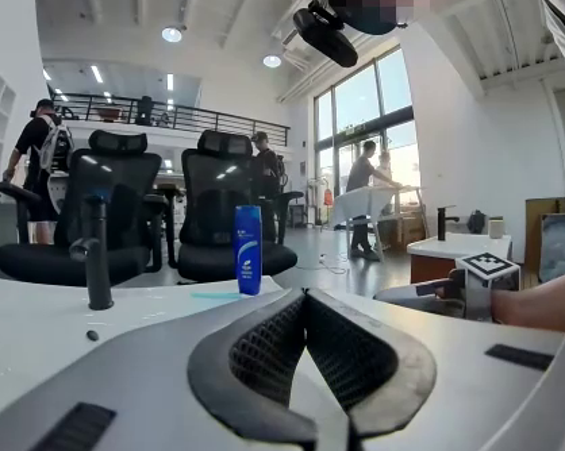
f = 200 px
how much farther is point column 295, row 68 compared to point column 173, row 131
0.98 m
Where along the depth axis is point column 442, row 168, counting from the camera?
2.83 m
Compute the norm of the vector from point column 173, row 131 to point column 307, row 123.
3.90 m
